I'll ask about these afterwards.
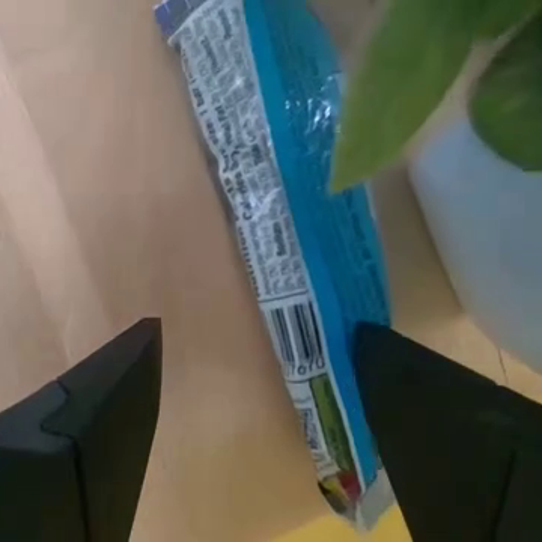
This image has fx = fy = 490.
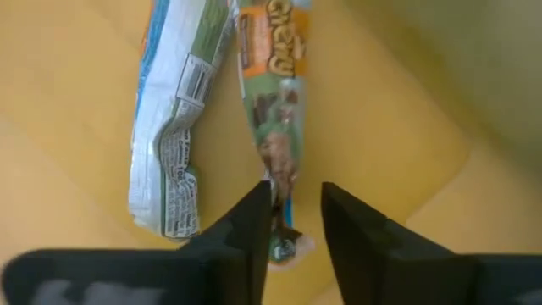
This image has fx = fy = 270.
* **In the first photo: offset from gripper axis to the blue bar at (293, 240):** Right 0.007 meters / up 0.026 meters.
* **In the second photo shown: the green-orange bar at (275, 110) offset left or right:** Left 0.008 meters.
